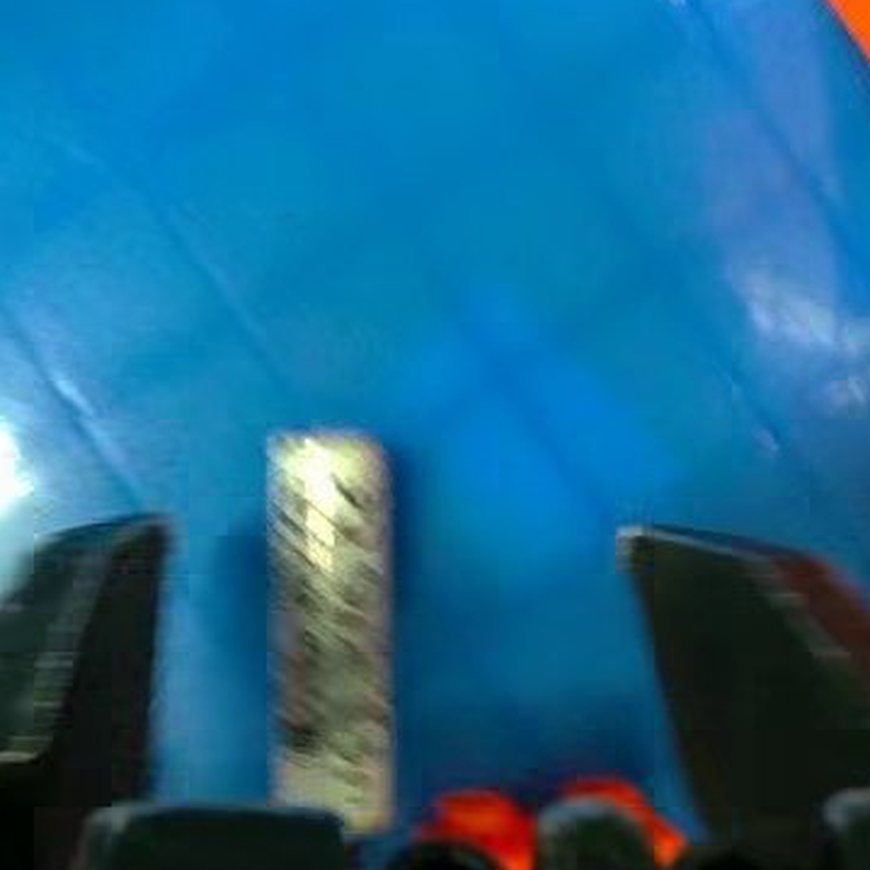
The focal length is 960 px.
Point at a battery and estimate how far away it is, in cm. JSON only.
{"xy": [330, 488], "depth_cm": 11.0}
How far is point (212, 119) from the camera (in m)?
0.131
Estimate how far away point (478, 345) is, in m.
0.130
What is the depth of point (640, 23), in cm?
13.1
